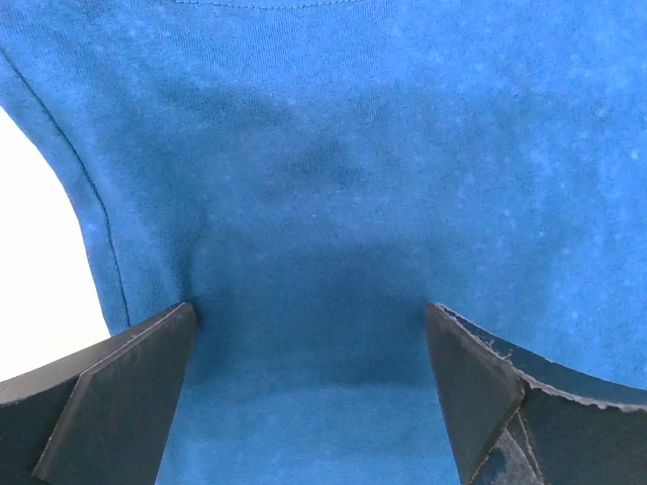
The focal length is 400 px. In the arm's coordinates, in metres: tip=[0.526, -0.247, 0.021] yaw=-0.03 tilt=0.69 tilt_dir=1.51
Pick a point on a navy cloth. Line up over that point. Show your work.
Navy cloth: at (313, 171)
Where the gripper would land: (308, 309)
Offset right in the picture: about 0.001 m
Offset up in the picture: about 0.051 m
Picture right, in the arm's axes = (cos(yaw), sin(yaw)) = (cos(-0.03), sin(-0.03)) = (1.000, -0.030)
Picture up, in the arm's axes = (-sin(yaw), cos(yaw)) = (0.030, 1.000)
Move = offset right * picture right + offset up * picture up = 0.001 * (1.000, -0.030) + 0.051 * (0.030, 1.000) = (0.003, 0.051) m
New position = tip + move = (0.526, -0.247) + (0.003, 0.051) = (0.529, -0.196) m
Length of the move = sqrt(0.003^2 + 0.051^2) = 0.051 m
Lined up before moving (within 0.02 m)? 0.051 >= 0.02, so no
